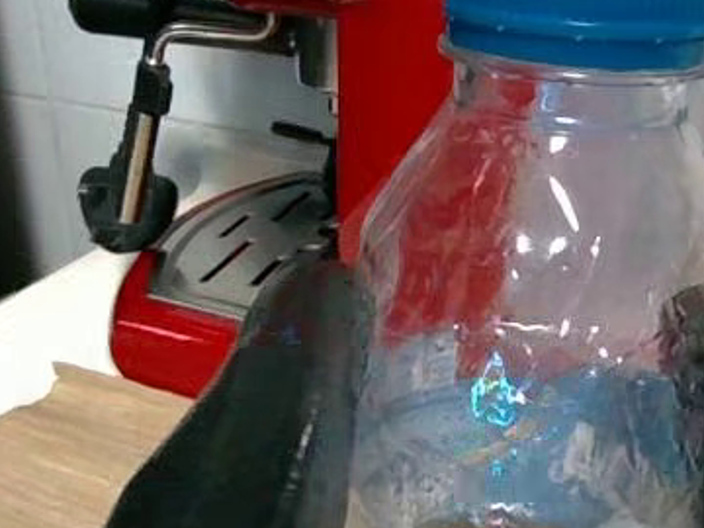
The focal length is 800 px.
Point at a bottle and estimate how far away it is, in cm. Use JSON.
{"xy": [542, 476], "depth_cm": 9.0}
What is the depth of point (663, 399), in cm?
9.1
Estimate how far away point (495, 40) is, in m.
0.085
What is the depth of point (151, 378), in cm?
35.1
